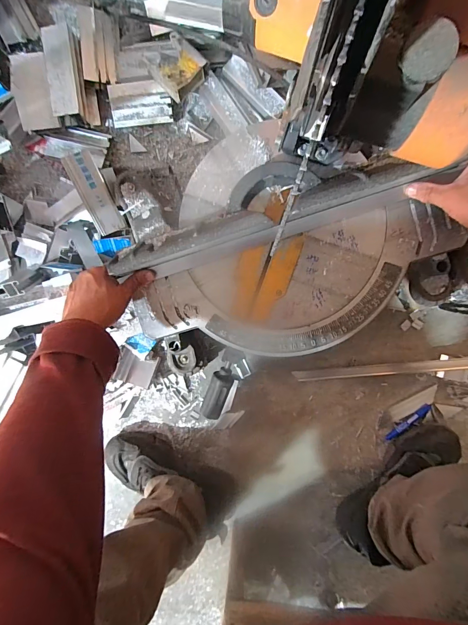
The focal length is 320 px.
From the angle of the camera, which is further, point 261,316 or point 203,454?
point 203,454

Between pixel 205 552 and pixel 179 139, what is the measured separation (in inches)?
32.89

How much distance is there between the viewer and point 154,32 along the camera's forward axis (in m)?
0.550

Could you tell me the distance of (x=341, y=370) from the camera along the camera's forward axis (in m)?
0.609

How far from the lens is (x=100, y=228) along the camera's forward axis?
0.555 metres

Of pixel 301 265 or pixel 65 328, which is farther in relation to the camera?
pixel 301 265

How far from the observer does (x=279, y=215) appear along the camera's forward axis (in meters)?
0.457

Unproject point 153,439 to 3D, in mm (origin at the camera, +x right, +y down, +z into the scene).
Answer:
(-164, 260, 652)

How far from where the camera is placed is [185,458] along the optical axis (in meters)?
0.659

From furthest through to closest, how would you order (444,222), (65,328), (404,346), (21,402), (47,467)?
(404,346), (444,222), (65,328), (21,402), (47,467)

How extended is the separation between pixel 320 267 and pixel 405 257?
116mm

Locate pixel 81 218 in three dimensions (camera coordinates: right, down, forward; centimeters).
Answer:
(-28.5, -17.5, 59.8)

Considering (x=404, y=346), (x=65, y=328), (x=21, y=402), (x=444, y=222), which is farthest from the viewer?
(x=404, y=346)

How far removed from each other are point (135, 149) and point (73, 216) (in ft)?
0.559

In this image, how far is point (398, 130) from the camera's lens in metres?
0.205

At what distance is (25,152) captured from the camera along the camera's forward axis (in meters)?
0.614

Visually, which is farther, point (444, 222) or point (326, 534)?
point (326, 534)

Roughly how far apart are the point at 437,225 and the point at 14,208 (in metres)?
0.736

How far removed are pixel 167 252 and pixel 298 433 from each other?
1.457 ft

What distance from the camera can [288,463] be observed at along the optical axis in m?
0.643

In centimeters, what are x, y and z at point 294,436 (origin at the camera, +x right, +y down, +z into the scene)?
(12.1, 24.7, 63.6)

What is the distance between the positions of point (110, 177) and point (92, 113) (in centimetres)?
12.9

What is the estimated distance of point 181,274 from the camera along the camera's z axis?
481 millimetres
